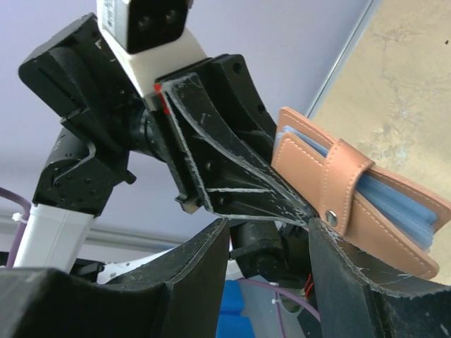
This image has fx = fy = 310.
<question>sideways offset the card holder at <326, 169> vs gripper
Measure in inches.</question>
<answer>Right by 1.2 inches</answer>
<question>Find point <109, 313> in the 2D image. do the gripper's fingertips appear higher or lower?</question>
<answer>Higher</answer>
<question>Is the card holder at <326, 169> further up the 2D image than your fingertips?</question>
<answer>Yes</answer>
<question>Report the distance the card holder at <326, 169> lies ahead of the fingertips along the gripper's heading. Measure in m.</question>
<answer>Around 0.028 metres</answer>
